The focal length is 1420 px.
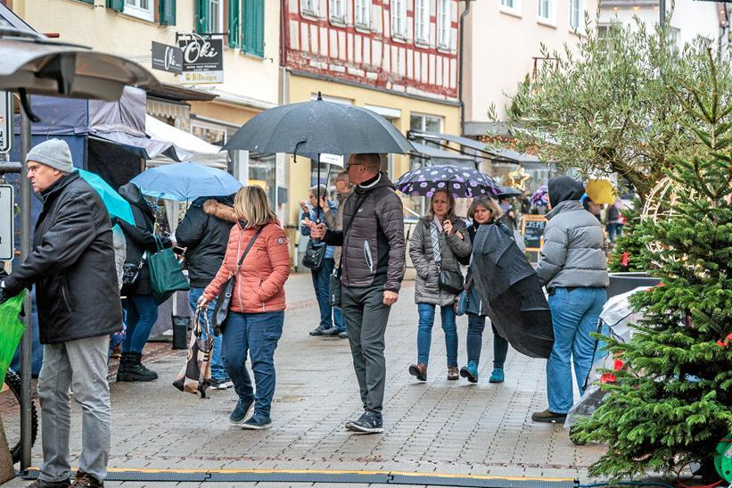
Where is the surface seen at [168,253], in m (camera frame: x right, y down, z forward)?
(-1.79, 0.09, 13.00)

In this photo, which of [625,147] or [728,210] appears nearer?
[728,210]

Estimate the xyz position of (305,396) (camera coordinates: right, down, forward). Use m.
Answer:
(-0.50, 1.25, 11.70)

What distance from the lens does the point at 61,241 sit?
24.7ft

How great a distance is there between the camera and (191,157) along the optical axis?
1698 centimetres

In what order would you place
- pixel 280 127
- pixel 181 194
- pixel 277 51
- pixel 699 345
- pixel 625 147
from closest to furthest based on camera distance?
pixel 699 345, pixel 280 127, pixel 181 194, pixel 625 147, pixel 277 51

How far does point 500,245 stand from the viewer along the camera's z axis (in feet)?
37.0

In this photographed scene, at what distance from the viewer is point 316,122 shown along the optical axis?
10092 millimetres

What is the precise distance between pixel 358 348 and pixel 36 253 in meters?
3.05

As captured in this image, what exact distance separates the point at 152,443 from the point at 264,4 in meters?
19.3

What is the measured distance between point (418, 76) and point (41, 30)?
1610cm

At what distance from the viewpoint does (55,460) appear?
7.76 metres

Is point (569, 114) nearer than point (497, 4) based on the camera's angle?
Yes

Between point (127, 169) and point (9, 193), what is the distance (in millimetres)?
7576

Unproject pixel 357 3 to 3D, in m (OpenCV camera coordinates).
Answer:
(-0.18, -5.37, 31.78)

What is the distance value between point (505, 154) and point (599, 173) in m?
11.6

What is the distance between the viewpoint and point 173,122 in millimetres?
23409

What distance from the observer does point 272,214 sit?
1032cm

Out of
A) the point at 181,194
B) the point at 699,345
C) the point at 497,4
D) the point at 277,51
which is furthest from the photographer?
the point at 497,4

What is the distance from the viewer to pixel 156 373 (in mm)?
13058

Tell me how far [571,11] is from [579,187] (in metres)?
33.8

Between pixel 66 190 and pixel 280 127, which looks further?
pixel 280 127

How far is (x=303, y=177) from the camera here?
99.1 feet
